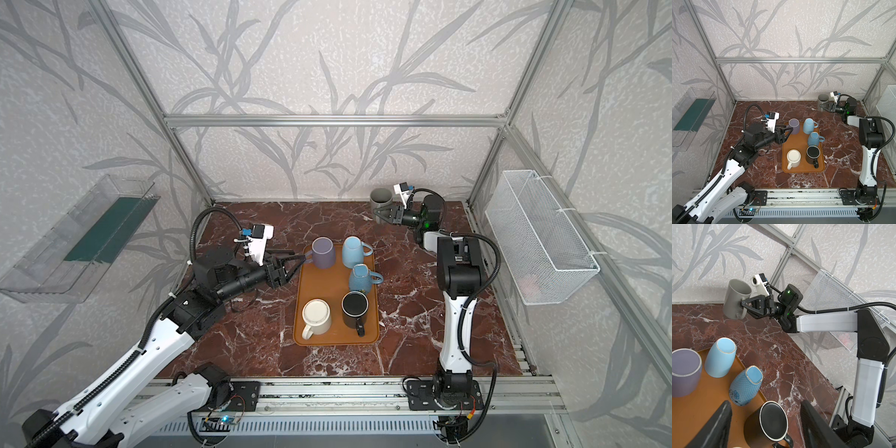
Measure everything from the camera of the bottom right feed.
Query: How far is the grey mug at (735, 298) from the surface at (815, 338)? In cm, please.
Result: I get 54.8 cm.
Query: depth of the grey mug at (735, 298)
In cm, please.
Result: It's roughly 40.5 cm from the lens.
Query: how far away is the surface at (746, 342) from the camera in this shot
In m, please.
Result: 0.553 m, roughly.
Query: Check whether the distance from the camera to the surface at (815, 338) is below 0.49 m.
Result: no
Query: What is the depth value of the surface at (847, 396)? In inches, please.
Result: The depth is 29.1 in.
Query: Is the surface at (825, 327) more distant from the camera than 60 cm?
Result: no
